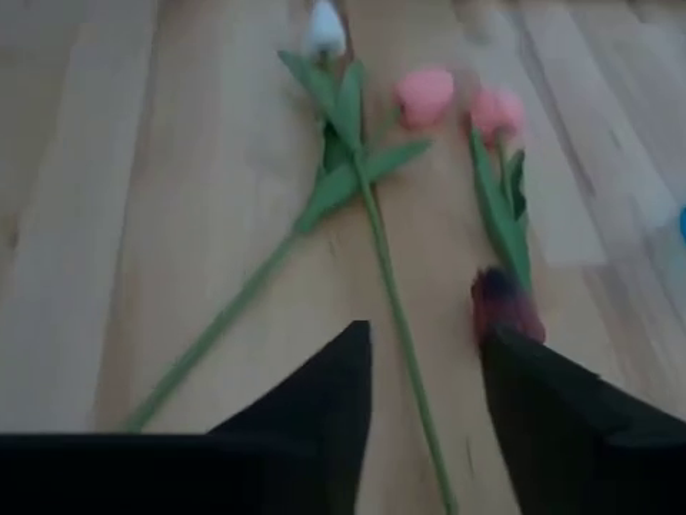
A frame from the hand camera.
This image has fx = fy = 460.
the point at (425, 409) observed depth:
20.9 centimeters
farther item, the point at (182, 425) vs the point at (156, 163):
the point at (156, 163)
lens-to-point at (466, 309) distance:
23.8 centimeters
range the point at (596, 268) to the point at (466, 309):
8.8 centimeters
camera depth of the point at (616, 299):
24.7 centimeters
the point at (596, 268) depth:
25.7 centimeters
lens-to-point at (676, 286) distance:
25.4 centimeters
